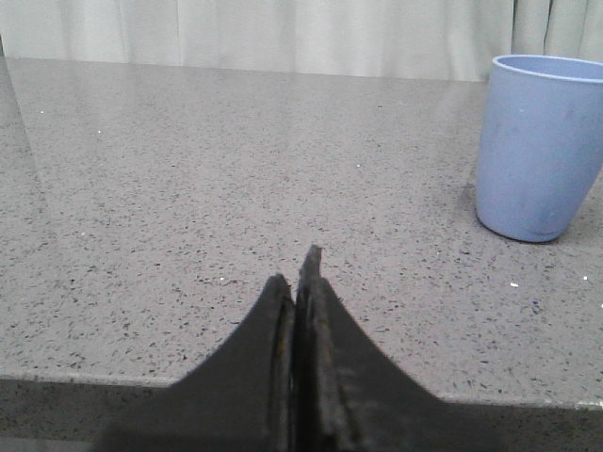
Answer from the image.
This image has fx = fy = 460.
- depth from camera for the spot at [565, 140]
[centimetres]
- 25.4 centimetres.
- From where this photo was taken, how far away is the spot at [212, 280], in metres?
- 0.247 metres.
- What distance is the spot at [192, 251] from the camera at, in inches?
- 10.7 inches.
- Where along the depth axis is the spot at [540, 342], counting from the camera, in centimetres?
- 21.6 centimetres.
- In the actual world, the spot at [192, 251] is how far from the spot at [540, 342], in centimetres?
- 18.6 centimetres.
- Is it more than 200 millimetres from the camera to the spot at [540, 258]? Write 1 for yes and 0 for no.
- 1
